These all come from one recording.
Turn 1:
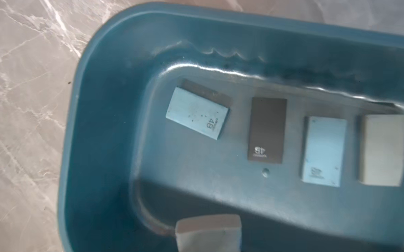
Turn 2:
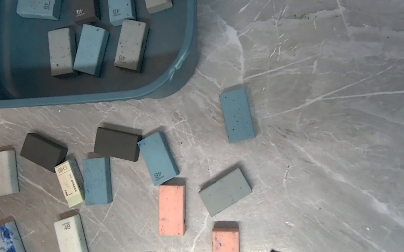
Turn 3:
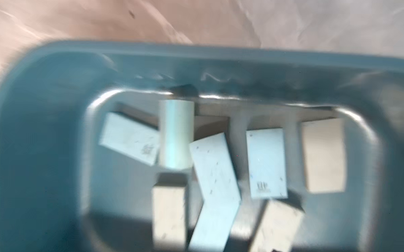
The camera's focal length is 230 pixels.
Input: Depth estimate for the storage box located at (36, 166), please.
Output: Roughly 6.1 inches.
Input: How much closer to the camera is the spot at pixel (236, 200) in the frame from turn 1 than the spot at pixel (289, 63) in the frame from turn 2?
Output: 1.4 inches.
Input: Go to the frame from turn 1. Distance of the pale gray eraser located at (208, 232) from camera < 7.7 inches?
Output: Yes.
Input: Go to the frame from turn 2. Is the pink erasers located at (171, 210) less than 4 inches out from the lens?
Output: No.
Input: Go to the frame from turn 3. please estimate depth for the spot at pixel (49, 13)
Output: Roughly 7.6 inches.
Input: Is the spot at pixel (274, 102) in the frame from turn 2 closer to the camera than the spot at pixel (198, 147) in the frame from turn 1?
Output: No.
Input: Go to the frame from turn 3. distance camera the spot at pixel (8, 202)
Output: Roughly 5.5 inches.
